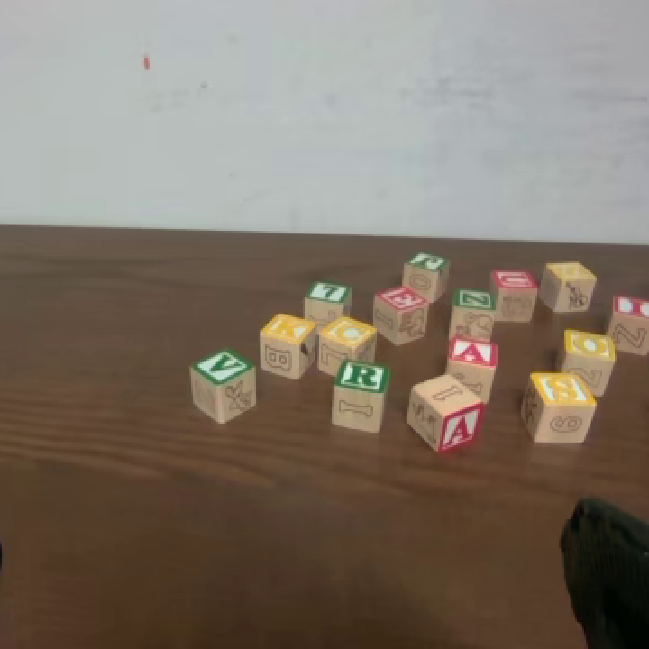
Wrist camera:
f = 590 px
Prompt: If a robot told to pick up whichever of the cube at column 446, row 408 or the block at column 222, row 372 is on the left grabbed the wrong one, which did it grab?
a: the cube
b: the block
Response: a: the cube

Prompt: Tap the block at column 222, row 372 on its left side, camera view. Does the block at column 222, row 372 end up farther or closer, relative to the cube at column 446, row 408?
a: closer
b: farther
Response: a: closer

